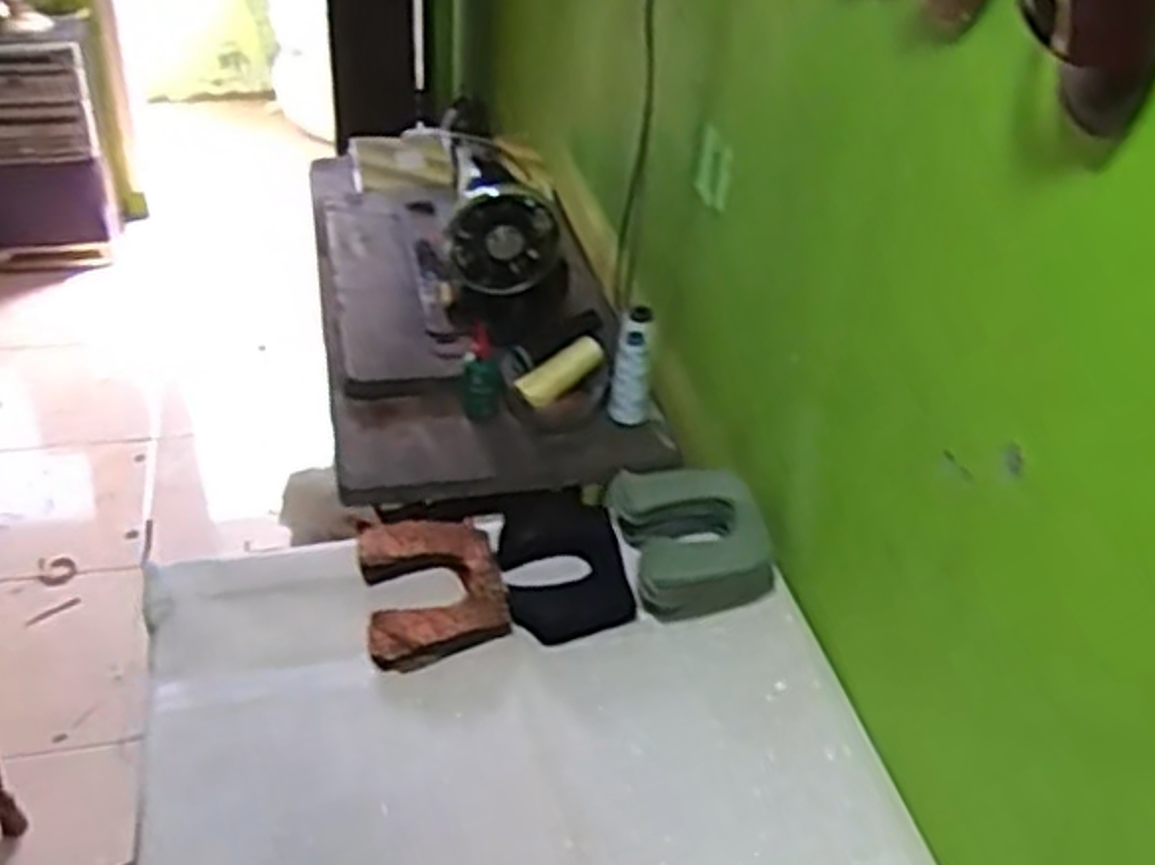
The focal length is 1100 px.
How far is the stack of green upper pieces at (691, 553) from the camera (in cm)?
110.4
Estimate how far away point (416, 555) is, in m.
1.046
